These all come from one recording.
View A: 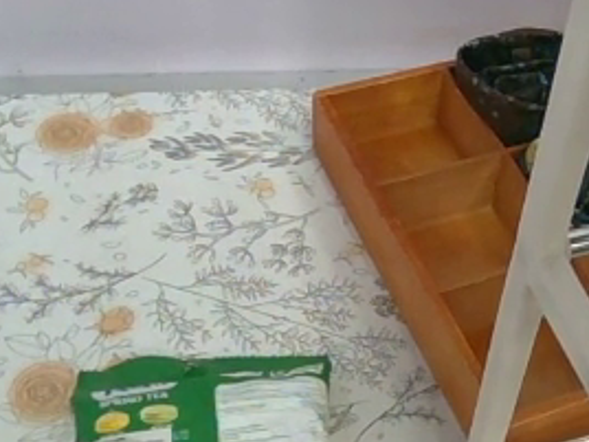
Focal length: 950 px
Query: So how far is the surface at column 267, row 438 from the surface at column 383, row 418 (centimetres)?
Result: 7.2
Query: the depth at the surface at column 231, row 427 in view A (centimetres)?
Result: 45.8
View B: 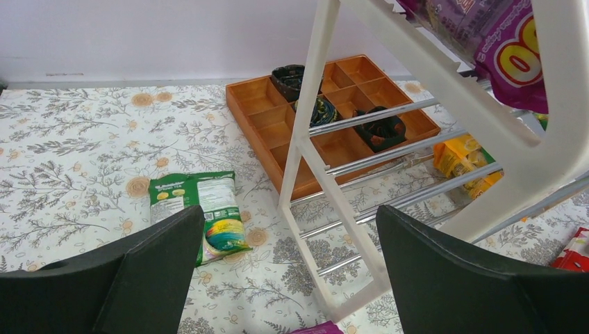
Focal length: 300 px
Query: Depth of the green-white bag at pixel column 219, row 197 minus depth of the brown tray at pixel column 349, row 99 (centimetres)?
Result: -20.0
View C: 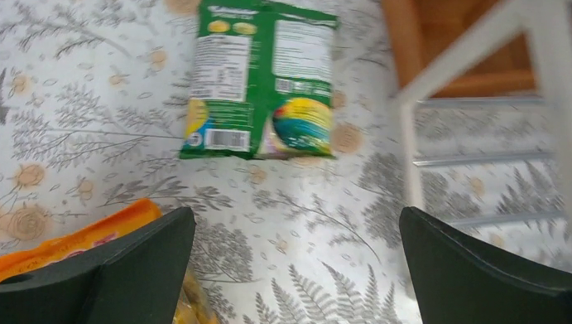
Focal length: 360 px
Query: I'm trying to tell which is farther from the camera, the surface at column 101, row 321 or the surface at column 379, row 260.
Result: surface at column 379, row 260
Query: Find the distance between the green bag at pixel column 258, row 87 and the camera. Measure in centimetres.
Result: 30.8
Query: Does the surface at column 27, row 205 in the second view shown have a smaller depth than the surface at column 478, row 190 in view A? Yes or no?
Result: Yes
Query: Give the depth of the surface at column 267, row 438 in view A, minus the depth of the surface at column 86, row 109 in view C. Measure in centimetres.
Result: 13.5
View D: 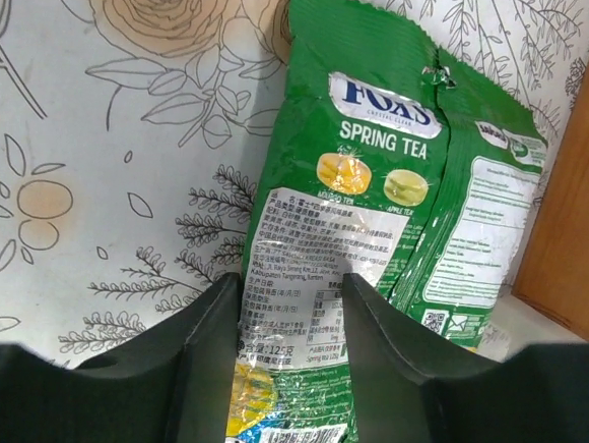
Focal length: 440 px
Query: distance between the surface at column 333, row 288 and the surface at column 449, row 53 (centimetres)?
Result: 9.5
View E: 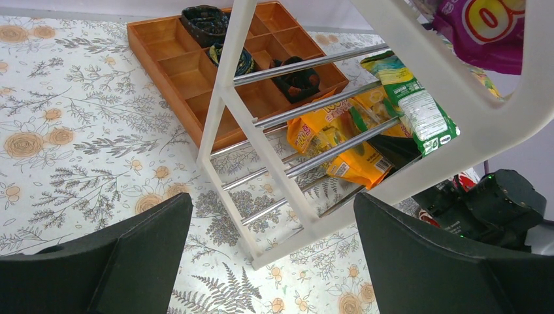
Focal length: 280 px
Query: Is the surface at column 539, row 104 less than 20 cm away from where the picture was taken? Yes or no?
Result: Yes
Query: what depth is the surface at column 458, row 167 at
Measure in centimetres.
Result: 12.6
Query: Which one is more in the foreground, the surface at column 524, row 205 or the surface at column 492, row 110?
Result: surface at column 492, row 110
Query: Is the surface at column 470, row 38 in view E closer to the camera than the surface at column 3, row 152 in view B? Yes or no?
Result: Yes
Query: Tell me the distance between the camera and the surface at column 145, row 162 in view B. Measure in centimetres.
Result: 49.7
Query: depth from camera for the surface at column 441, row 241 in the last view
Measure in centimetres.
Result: 8.0
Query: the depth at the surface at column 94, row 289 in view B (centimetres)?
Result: 6.7
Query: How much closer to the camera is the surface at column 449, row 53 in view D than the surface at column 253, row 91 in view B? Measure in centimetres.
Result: 44.4
